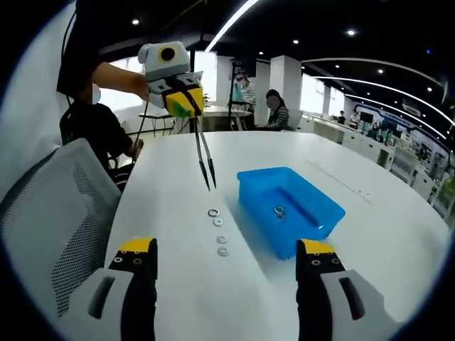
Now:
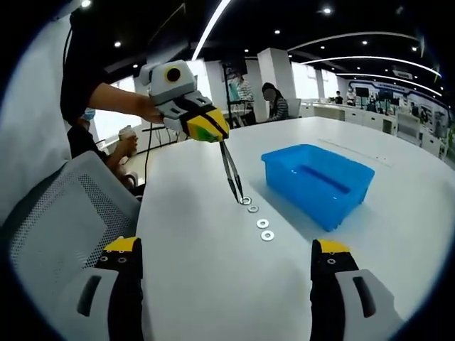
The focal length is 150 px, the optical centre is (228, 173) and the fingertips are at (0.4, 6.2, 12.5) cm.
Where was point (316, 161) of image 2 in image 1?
[292, 186]
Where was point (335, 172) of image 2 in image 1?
[307, 202]
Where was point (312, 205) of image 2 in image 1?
[272, 233]
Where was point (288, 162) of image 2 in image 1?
[263, 183]
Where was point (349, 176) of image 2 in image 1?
[319, 210]
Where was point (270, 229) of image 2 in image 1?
[228, 245]
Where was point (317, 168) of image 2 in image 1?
[292, 193]
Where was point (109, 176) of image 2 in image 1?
[96, 164]
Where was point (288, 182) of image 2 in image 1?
[258, 204]
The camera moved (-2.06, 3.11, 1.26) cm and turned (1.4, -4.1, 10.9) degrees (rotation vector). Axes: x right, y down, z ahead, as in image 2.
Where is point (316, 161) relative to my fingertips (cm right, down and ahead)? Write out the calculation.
Match in image 1: (292, 186)
Lens distortion: too large to triangulate
Depth by eye ≈ 26.4 cm
Right of the camera ≈ 17.7 cm
Down from the camera ≈ -2.4 cm
Offset = (right, down, depth) − fingertips = (17.7, -2.4, 26.4) − (0.4, 6.2, 12.5) = (17.3, -8.6, 13.9) cm
Between the fingers? no
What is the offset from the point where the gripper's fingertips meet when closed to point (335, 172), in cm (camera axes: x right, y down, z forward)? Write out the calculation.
Match in image 1: (307, 202)
Lens distortion: too large to triangulate
Depth by eye ≈ 22.3 cm
Right of the camera ≈ 19.4 cm
Down from the camera ≈ -0.2 cm
Offset = (right, down, depth) − fingertips = (19.4, -0.2, 22.3) − (0.4, 6.2, 12.5) = (19.0, -6.4, 9.8) cm
Between the fingers? no
